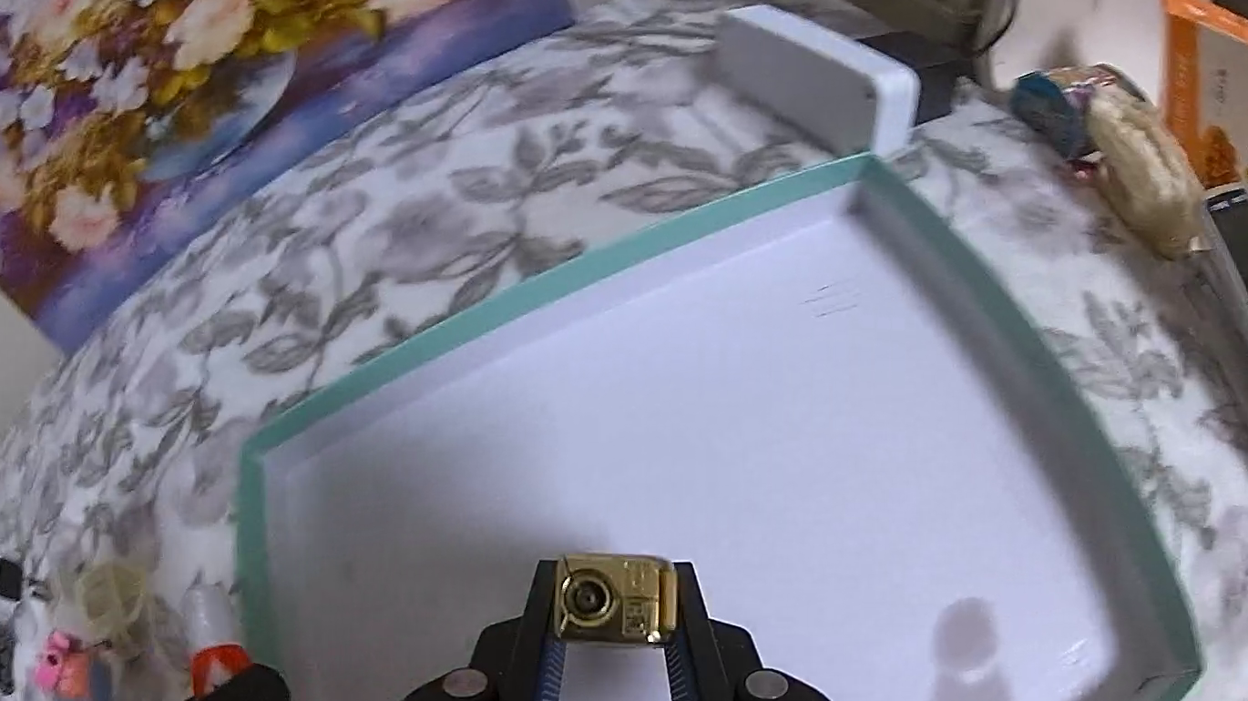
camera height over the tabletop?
176 mm.
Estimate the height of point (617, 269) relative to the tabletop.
20 mm.
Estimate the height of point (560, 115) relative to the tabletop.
0 mm.
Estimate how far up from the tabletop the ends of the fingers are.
46 mm.
